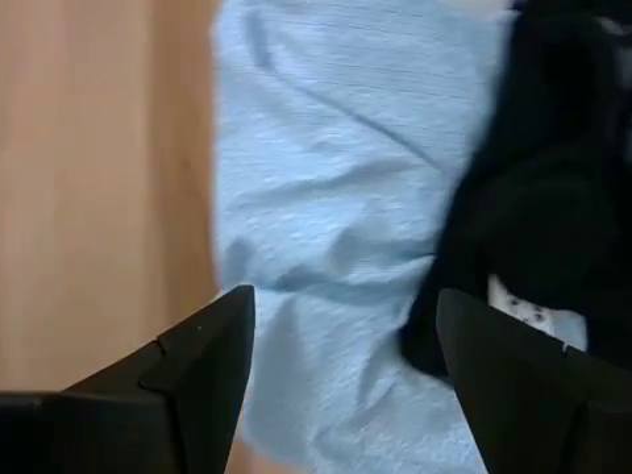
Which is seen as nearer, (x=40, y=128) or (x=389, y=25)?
(x=389, y=25)

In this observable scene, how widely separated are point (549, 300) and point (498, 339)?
12.0cm

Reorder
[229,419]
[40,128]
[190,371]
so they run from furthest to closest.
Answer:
[40,128]
[229,419]
[190,371]

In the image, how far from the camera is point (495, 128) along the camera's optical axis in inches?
7.35

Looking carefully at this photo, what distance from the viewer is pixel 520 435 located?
72mm

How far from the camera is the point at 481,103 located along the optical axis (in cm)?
18.5

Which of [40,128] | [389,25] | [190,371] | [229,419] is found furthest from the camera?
[40,128]

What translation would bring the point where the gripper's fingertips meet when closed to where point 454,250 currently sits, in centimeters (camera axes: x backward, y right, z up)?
(-7.1, 5.0, 1.4)

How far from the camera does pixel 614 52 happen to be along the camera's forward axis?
0.172 m

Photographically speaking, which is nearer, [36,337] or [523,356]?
[523,356]

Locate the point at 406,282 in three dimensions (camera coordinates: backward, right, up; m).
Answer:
(-0.190, 0.040, -0.020)

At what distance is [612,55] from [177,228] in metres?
0.210

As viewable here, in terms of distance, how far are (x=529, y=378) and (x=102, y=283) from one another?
20.6 centimetres

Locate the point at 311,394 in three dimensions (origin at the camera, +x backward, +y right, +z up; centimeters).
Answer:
(-19.8, -0.2, -7.4)

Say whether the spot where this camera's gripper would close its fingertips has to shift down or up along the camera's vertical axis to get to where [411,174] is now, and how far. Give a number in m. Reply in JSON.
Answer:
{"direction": "up", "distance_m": 0.047}

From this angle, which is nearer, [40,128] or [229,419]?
[229,419]

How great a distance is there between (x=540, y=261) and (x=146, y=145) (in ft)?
0.636

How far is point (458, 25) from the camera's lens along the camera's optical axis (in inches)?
6.94

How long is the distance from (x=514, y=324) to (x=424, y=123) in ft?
0.389

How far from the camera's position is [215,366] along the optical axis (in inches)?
2.91

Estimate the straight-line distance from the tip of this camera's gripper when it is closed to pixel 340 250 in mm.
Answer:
73

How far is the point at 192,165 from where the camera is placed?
0.224 meters

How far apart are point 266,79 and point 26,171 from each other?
128mm

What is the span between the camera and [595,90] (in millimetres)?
175

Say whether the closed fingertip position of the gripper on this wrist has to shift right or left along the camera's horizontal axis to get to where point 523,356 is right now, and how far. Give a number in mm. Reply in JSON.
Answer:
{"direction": "right", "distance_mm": 26}

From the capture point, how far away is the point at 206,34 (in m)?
0.225

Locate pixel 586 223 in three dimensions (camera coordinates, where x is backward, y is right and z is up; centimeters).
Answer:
(-17.8, 11.3, 0.6)
